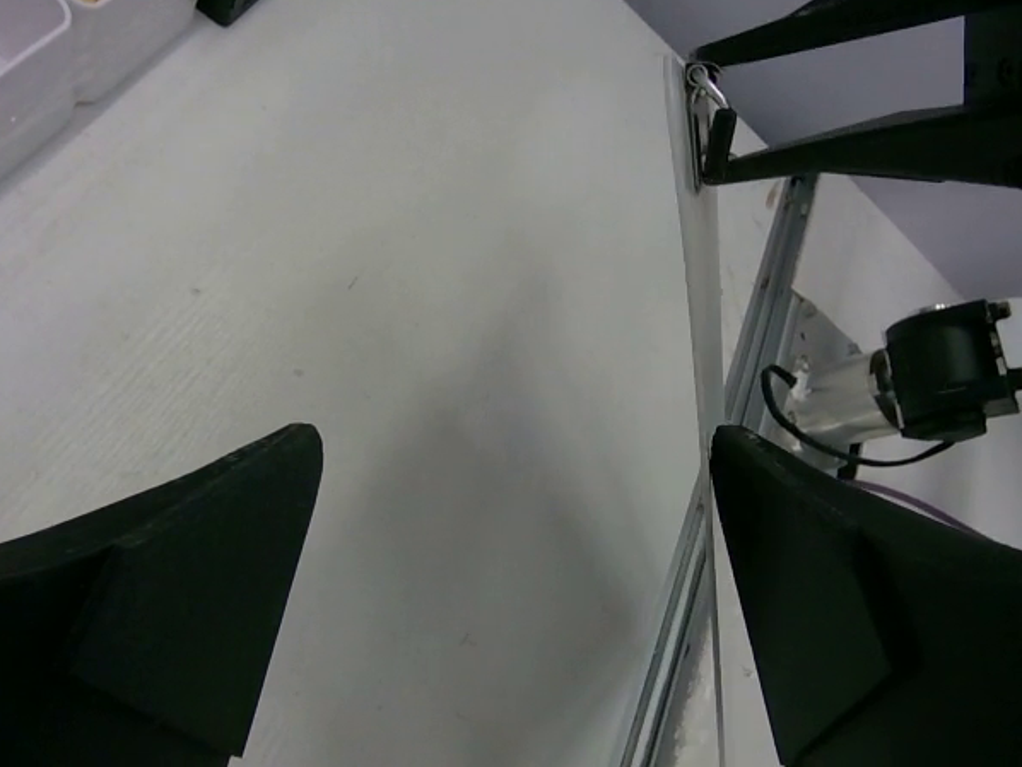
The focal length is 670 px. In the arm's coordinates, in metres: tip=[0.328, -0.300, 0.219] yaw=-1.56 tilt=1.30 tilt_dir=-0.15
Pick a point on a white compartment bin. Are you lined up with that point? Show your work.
White compartment bin: at (31, 57)
Spot straight below the gripper: (297, 539)
Gap right in the picture ≈ -0.139 m
Gap up in the picture ≈ 0.170 m
Picture right, in the arm's axes = (cos(yaw), sin(yaw)) = (cos(-1.56), sin(-1.56)) = (0.011, -1.000)
Picture up, in the arm's axes = (-sin(yaw), cos(yaw)) = (1.000, 0.011)
Move = gap right × picture right + gap up × picture up = -0.139 × (0.011, -1.000) + 0.170 × (1.000, 0.011) = (0.168, 0.141) m
New position = tip + move = (0.328, -0.300) + (0.168, 0.141) = (0.496, -0.159) m
Distance to move = √(0.168² + 0.141²) = 0.219 m
Lined up (within 0.02 m)? 0.219 ≥ 0.02, so no
